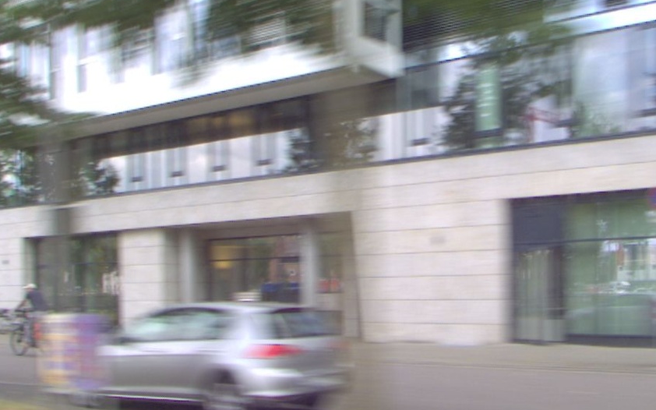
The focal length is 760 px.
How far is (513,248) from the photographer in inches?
751

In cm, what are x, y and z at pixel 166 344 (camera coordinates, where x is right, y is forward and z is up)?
(-204, 972, -171)

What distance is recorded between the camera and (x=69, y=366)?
8.71 metres

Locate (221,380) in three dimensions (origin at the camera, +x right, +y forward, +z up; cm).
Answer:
(-127, 915, -203)

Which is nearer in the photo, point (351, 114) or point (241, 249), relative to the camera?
point (351, 114)

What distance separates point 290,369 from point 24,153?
17.0 ft

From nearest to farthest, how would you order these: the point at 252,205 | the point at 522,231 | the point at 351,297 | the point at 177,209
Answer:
the point at 351,297, the point at 522,231, the point at 252,205, the point at 177,209

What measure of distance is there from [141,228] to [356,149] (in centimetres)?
2286

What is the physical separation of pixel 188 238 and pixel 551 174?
1353 centimetres

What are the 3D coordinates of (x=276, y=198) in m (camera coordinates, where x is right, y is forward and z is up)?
(-1.55, 23.67, 0.16)

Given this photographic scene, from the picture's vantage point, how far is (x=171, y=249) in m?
27.4

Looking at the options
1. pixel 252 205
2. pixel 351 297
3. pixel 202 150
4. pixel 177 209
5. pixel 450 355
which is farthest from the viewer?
pixel 202 150

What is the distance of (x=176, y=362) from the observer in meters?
9.56

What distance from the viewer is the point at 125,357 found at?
10.1m

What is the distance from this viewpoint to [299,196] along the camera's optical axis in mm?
23158

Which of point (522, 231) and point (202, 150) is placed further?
point (202, 150)

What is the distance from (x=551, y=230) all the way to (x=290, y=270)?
48.2ft

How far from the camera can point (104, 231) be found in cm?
2911

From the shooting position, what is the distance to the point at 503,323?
18862 mm

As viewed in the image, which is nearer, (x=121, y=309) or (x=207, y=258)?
(x=207, y=258)

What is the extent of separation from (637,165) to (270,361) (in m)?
11.7

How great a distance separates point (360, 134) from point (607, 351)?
12814 mm

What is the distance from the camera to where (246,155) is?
1193 inches
